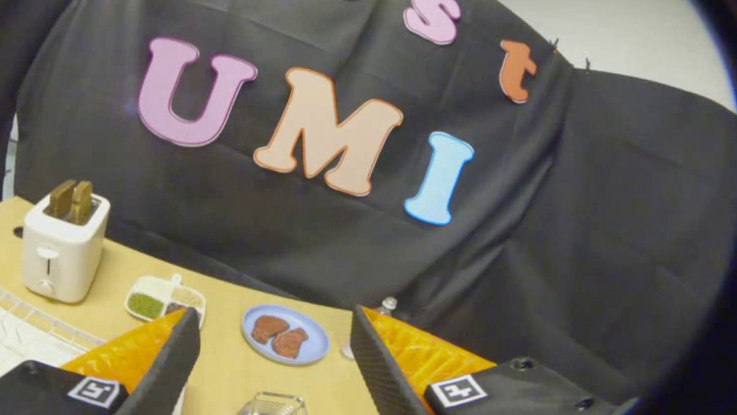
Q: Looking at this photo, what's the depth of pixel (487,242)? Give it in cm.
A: 109.0 centimeters
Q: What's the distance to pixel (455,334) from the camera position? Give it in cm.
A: 111.7 centimeters
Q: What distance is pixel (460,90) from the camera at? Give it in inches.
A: 37.5 inches
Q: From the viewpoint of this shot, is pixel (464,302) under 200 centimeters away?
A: yep
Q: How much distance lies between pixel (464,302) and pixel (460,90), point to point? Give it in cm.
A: 86.8 centimeters
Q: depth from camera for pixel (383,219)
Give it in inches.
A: 38.1 inches
